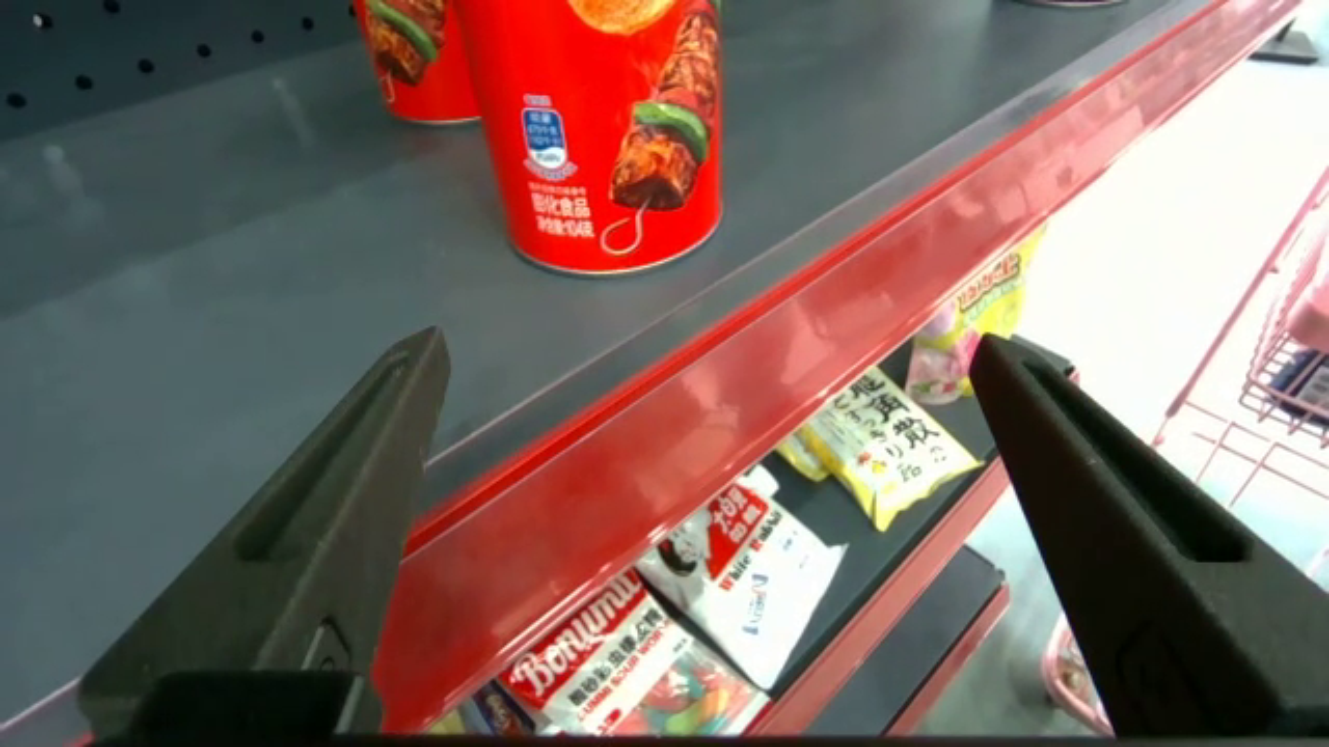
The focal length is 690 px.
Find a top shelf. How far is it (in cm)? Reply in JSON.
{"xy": [252, 291], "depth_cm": 20.1}
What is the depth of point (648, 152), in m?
0.171
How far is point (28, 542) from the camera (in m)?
0.141
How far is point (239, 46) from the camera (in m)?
0.327
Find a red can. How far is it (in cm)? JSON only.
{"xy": [603, 125], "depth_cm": 16.4}
